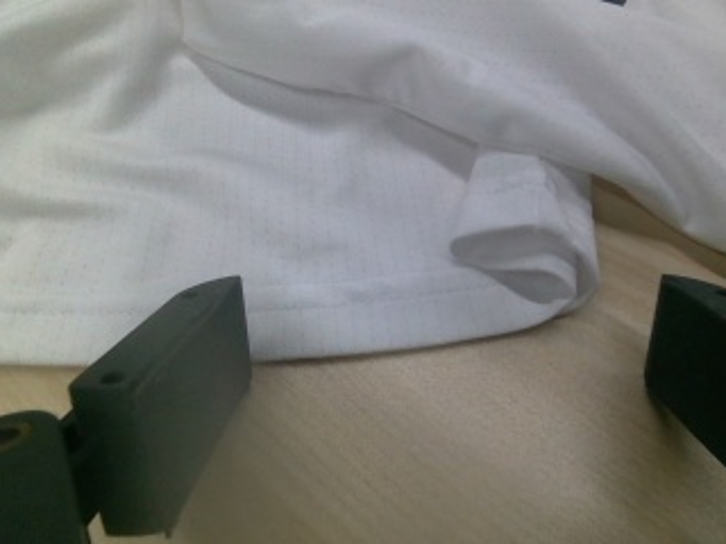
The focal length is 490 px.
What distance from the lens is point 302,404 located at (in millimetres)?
103

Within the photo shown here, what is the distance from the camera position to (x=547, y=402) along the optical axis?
0.100m

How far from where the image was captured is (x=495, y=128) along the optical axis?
119 millimetres

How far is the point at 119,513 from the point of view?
6.5cm

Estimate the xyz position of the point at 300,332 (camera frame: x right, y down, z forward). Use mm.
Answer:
(-13, 13, 109)

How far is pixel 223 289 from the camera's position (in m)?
0.085

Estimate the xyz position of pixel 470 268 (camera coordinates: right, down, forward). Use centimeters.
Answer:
(2.5, -0.1, 11.4)

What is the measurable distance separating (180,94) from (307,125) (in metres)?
0.039

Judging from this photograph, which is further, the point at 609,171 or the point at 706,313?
the point at 609,171

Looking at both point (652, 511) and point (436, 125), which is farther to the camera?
point (436, 125)

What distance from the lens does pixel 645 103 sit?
0.116 metres

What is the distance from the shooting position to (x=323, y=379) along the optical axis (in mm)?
105

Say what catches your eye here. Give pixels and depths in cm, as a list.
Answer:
- shirt (377,137): 13.5 cm

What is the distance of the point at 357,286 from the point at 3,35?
14.2 centimetres

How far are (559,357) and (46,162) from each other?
0.453 feet

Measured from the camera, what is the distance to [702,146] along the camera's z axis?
0.113 meters
